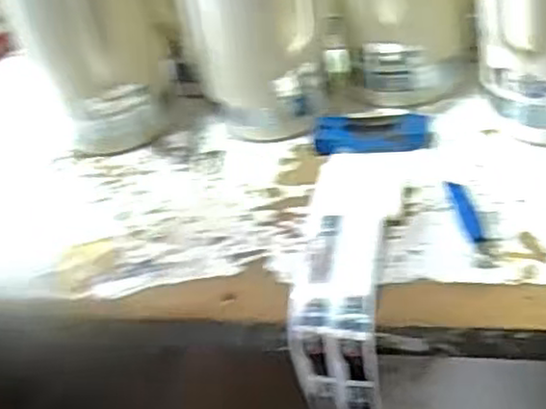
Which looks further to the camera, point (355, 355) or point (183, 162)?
point (183, 162)

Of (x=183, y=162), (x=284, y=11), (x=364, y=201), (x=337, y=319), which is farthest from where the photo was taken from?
(x=183, y=162)

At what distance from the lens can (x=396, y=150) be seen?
766 mm

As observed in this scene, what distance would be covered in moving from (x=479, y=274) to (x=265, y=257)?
0.652 feet

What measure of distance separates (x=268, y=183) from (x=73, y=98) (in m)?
0.259

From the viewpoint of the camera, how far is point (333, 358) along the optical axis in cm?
61.6

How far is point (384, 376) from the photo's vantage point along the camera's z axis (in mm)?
1062

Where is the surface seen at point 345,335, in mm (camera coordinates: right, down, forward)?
(63, 114, 604)

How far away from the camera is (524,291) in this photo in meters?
0.581

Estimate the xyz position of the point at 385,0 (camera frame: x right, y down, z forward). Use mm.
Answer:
(124, -223, 753)

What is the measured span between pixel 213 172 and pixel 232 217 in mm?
85

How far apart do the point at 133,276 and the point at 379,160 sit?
283 millimetres

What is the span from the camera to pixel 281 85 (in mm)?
815

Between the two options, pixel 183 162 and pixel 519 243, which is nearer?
pixel 519 243

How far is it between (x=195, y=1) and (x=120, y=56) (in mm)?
106

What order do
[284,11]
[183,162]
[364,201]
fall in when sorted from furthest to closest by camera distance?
[183,162]
[284,11]
[364,201]

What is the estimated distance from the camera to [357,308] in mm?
604

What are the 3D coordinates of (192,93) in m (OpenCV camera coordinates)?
(-0.107, -0.149, 0.947)

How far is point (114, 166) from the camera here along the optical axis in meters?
0.866

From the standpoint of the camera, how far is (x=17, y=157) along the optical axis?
3.364ft

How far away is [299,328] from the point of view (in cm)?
61.1

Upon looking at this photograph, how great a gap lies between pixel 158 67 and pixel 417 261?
0.446 metres

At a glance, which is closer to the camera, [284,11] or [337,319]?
[337,319]
